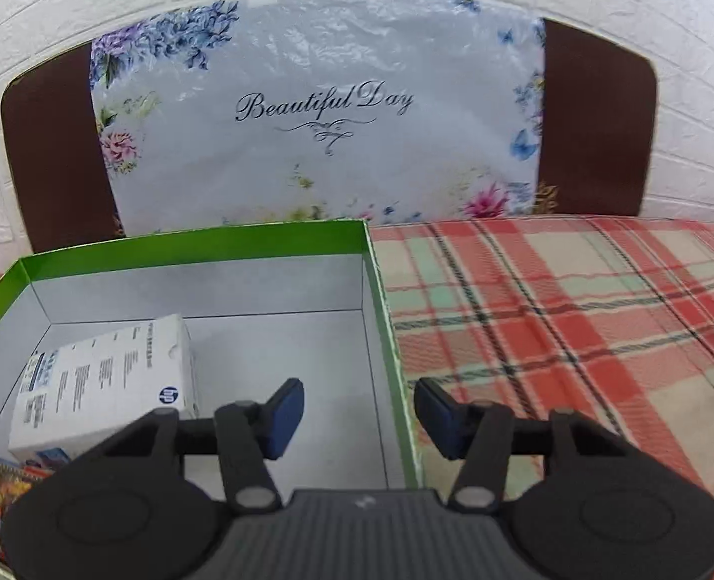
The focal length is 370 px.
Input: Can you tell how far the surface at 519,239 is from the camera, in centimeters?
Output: 34.4 cm
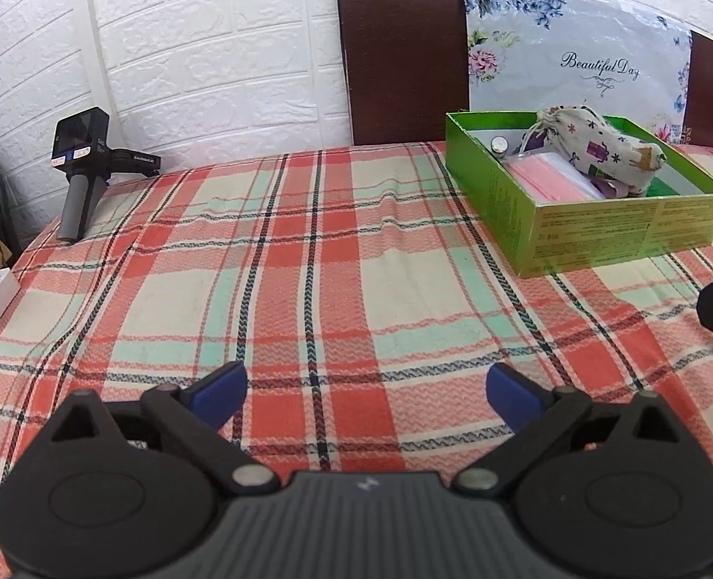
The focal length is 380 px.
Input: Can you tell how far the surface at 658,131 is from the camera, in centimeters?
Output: 51.1 cm
